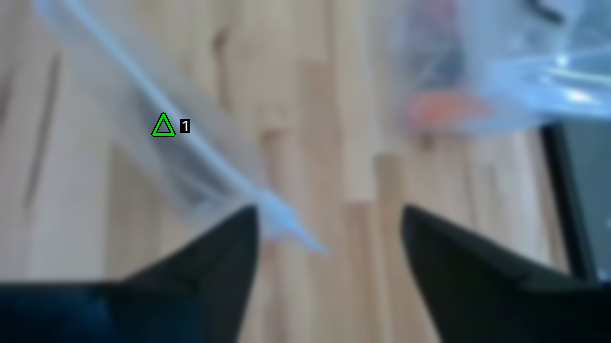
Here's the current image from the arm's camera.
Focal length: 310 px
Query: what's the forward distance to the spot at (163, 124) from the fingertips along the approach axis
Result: 195mm from the fingertips.
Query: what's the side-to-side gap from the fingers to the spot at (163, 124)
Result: Maybe 145mm left.
